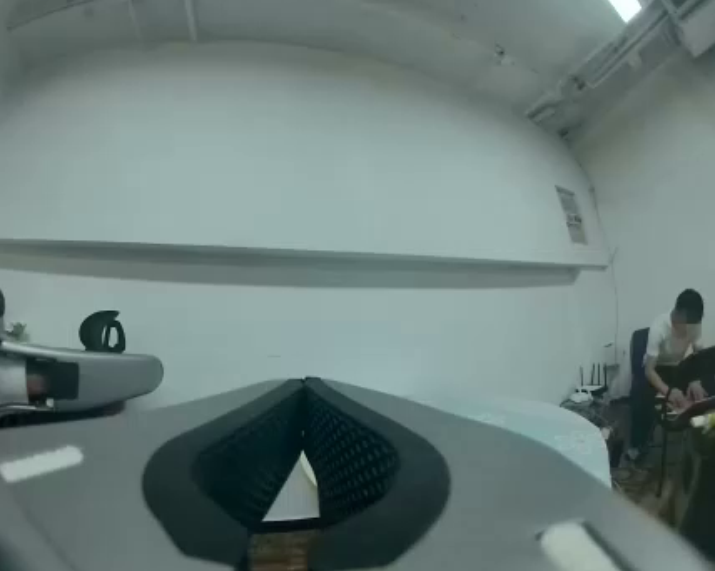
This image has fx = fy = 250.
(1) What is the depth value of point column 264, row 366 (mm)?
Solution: 1152 mm
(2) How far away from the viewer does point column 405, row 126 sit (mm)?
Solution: 1525 mm
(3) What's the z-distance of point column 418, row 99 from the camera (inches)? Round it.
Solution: 64 in
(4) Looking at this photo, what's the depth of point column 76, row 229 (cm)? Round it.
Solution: 76 cm
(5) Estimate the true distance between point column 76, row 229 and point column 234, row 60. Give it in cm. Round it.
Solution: 145 cm
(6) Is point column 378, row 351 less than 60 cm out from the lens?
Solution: No
